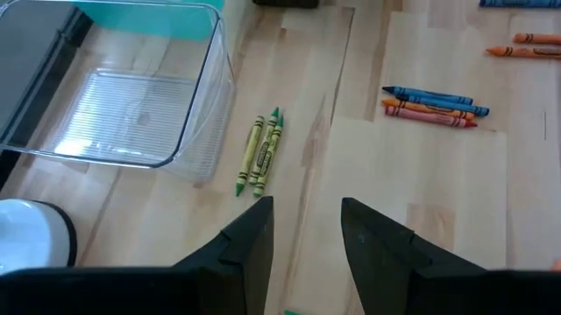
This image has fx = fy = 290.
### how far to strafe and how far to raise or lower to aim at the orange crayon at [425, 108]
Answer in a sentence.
Shift 13.9 cm to the right and 0.5 cm up.

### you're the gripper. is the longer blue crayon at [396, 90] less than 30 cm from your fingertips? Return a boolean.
True

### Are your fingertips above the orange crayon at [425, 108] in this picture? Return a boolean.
False.

